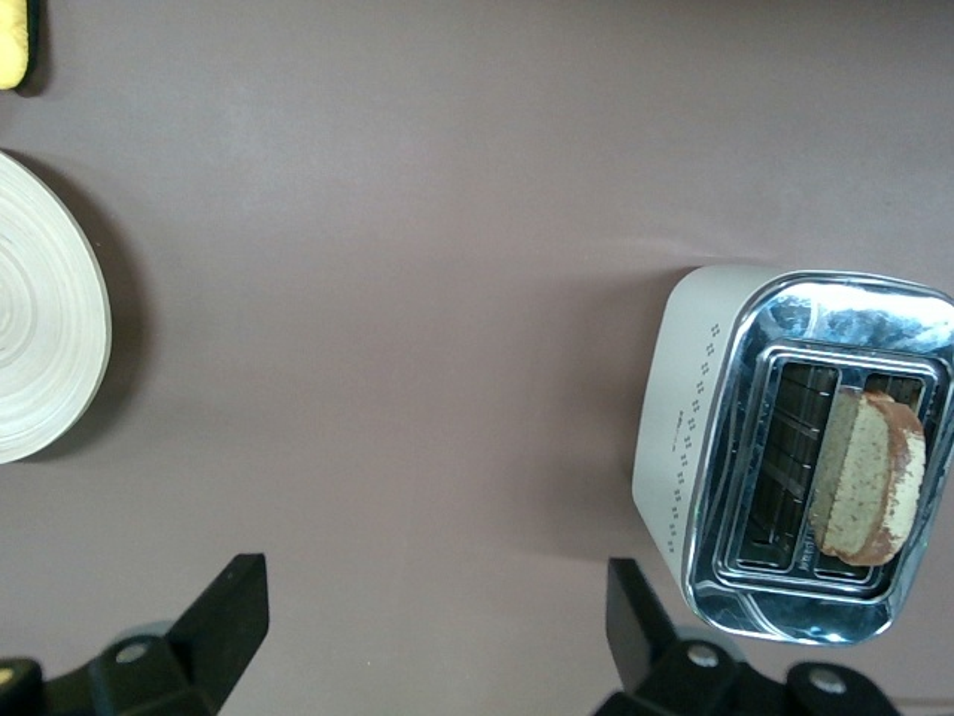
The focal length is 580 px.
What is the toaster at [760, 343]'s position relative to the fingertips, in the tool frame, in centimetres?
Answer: 18.4 centimetres right, 4.8 centimetres up, 19.2 centimetres forward
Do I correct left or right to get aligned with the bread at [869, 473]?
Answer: right
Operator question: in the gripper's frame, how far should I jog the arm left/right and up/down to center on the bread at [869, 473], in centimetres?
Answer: 23.9 centimetres right, 2.6 centimetres down
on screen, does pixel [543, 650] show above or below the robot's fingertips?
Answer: below
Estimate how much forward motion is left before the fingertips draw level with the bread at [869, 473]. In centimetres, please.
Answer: 16.6 centimetres
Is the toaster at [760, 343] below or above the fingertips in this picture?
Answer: above
